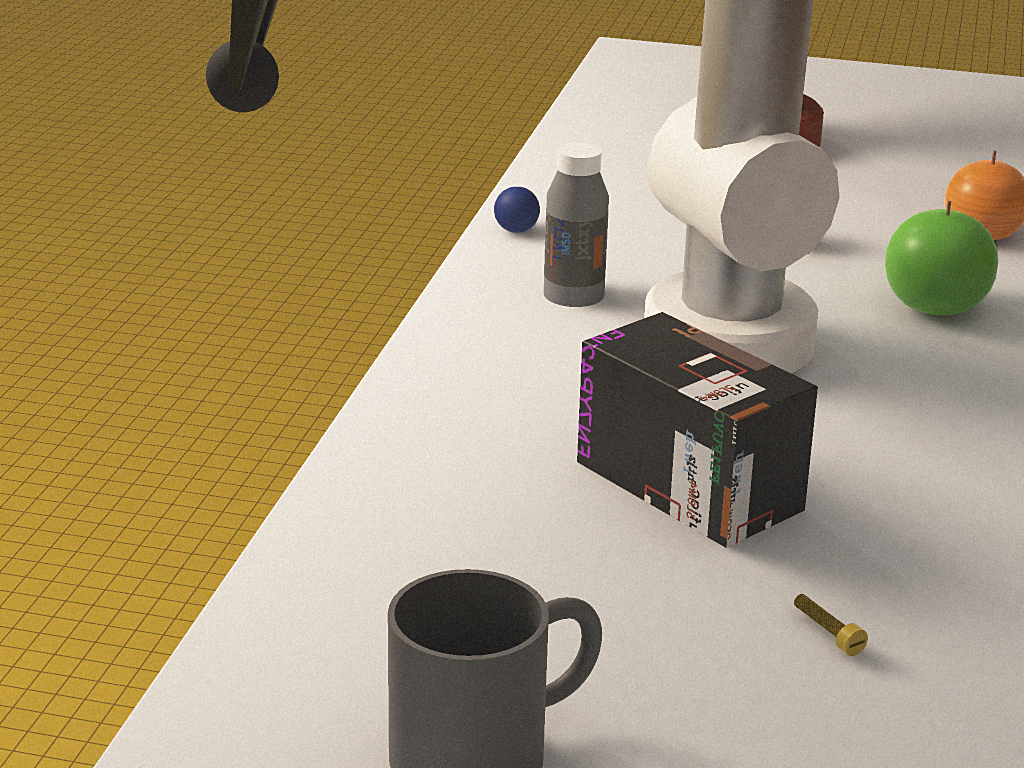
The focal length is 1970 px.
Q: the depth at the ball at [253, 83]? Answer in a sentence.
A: The camera is 1068 millimetres from the ball at [253, 83].
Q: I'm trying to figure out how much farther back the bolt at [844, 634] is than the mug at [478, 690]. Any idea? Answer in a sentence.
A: The bolt at [844, 634] is 135 millimetres farther back.
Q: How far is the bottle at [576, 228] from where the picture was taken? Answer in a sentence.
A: The bottle at [576, 228] sits about 1341 millimetres away.
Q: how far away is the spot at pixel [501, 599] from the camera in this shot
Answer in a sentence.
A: The depth is 919 millimetres.
